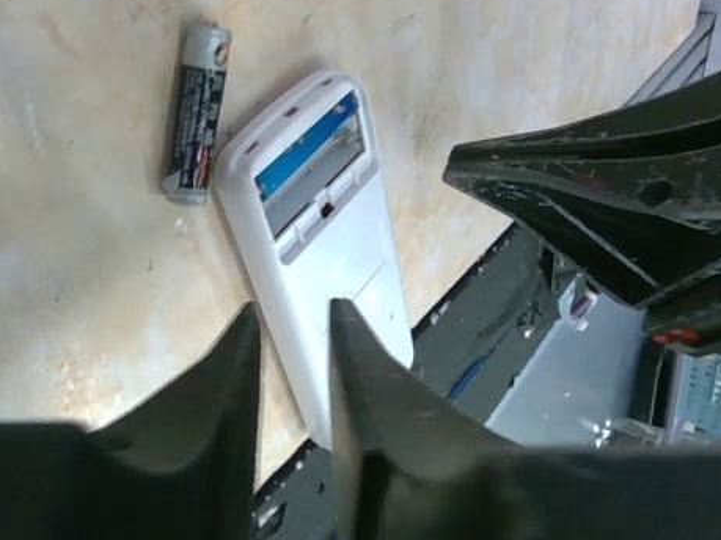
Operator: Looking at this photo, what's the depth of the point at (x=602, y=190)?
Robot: About 198 millimeters from the camera.
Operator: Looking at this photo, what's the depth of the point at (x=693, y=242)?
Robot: About 204 millimeters from the camera.
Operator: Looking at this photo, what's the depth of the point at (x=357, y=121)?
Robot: About 197 millimeters from the camera.
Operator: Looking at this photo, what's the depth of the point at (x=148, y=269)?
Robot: About 165 millimeters from the camera.
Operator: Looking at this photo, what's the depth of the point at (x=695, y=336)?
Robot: About 217 millimeters from the camera.
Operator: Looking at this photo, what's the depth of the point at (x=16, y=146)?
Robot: About 126 millimeters from the camera.
